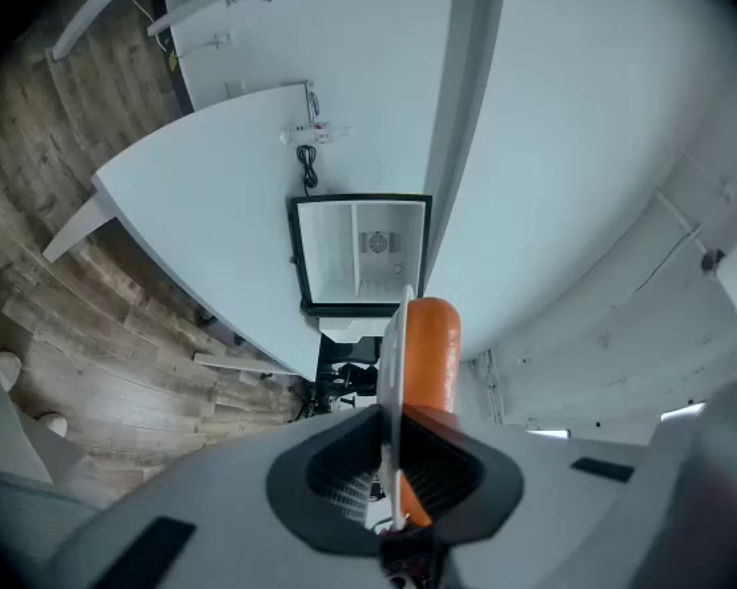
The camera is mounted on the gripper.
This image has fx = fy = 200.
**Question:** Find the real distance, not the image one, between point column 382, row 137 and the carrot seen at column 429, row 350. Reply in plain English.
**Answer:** About 1039 mm.

